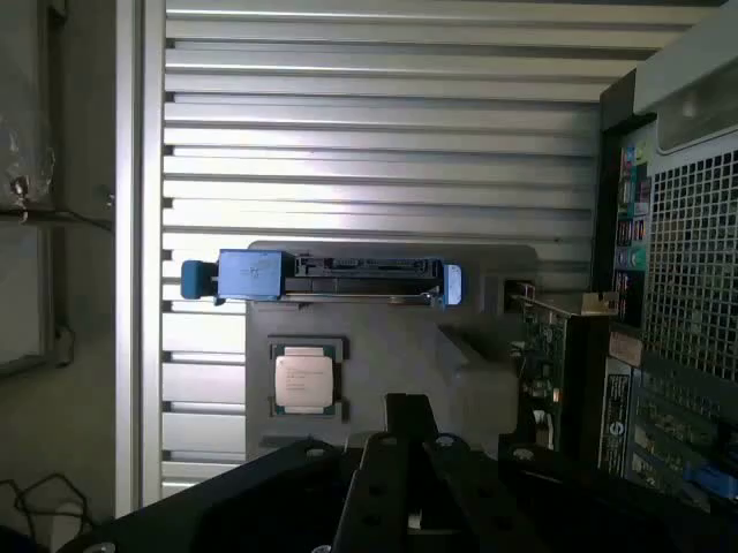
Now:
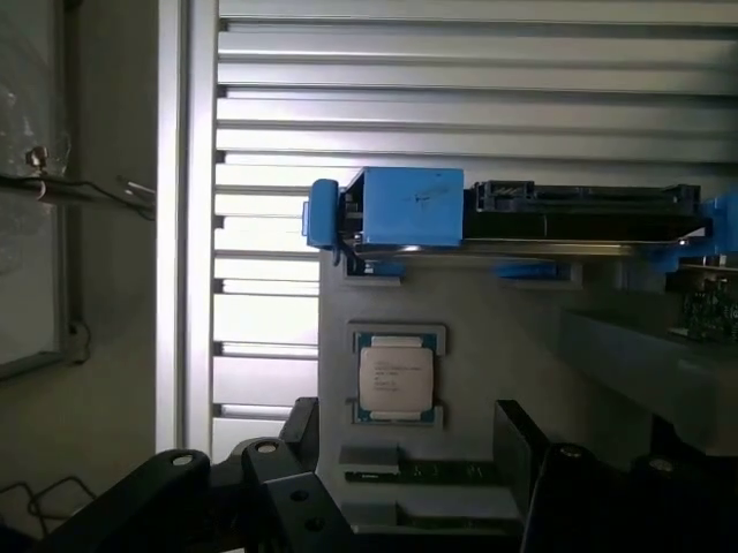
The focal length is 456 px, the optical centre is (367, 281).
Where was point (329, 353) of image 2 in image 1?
[252, 360]
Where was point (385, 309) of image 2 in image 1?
[298, 325]
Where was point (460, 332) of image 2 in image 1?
[357, 343]
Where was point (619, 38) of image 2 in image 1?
[482, 110]
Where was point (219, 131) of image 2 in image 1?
[166, 183]
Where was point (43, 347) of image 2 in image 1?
[28, 351]
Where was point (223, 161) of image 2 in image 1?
[170, 206]
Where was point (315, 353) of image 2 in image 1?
[243, 360]
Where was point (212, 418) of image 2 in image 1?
[162, 413]
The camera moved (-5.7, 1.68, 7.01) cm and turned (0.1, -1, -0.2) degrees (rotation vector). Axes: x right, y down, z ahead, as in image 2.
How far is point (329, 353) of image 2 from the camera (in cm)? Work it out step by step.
Same point in image 1: (252, 360)
Lens distortion: small
Without the rotation = (252, 360) rotated by (-0.1, 1, 0.2) degrees = (260, 360)
Shift in x = 260 - 329 = -69 px
Pixels from centre = 260 - 367 = -107 px
Depth = (focal length · move right - pixels from centre · move ahead) / shift = (456 · (-5.7) - (-107) · 7.01) / (-69) = (-2599.2 - (-750.07)) / (-69) = -1849.13 / (-69) = 26.8 cm
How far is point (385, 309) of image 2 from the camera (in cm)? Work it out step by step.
Same point in image 1: (298, 325)
Lens distortion: small
Without the rotation = (298, 325) rotated by (-0.1, 1, 0.2) degrees = (306, 325)
Shift in x = 306 - 385 = -79 px
Pixels from centre = 306 - 367 = -61 px
Depth = (focal length · move right - pixels from centre · move ahead) / shift = (456 · (-5.7) - (-61) · 7.01) / (-79) = (-2599.2 - (-427.61)) / (-79) = -2171.59 / (-79) = 27.5 cm
